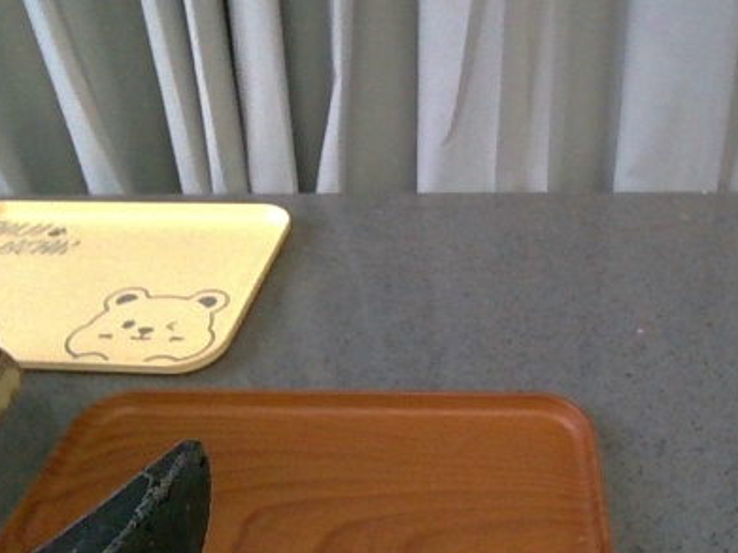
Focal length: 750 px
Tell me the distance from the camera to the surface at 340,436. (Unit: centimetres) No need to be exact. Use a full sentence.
The distance from the camera to the surface at 340,436 is 44 centimetres.
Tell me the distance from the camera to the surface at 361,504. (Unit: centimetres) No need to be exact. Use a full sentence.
The distance from the camera to the surface at 361,504 is 39 centimetres.
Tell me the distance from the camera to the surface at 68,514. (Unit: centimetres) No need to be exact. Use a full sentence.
The distance from the camera to the surface at 68,514 is 41 centimetres.
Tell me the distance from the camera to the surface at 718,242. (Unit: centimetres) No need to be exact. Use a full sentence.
The distance from the camera to the surface at 718,242 is 59 centimetres.
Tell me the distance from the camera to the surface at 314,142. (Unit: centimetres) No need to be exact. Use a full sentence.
The distance from the camera to the surface at 314,142 is 71 centimetres.
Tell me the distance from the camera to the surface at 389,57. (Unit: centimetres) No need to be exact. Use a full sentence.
The distance from the camera to the surface at 389,57 is 66 centimetres.
